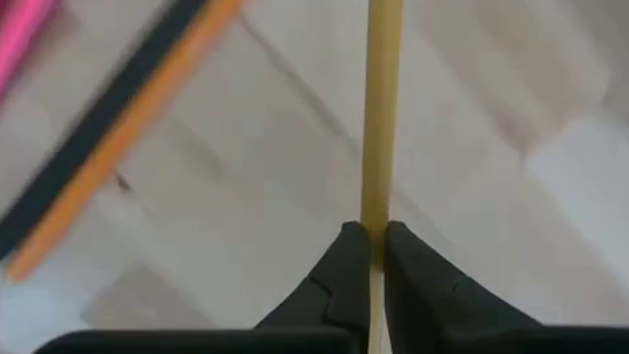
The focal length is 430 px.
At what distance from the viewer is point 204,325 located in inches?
7.28

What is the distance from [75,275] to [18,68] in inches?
3.25

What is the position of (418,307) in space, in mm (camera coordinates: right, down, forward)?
(16, 20, 68)

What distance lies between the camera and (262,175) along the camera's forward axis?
168mm

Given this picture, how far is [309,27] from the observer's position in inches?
6.04

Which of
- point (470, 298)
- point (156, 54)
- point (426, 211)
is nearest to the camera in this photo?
point (470, 298)

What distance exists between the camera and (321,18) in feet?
0.500

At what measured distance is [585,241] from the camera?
17.7 cm

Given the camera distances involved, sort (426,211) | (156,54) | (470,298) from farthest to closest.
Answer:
(426,211)
(156,54)
(470,298)

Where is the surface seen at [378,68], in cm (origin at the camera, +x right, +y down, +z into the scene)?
(1.5, -2.4, 9.7)

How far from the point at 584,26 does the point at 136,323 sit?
21.2cm

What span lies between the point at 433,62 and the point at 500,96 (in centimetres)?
2.9

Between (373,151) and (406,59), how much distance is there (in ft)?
0.228

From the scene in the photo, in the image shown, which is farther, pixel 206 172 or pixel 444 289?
pixel 206 172

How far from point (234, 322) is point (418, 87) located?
0.122m

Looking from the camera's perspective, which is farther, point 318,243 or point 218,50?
point 318,243

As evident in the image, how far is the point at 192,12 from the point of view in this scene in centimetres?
14.8

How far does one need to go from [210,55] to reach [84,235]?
0.087 m

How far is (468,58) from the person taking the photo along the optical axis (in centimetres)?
15.6

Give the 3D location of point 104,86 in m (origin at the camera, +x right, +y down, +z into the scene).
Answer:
(-0.075, -0.033, 0.156)

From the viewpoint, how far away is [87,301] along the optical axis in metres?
0.181

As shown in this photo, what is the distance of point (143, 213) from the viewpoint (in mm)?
171
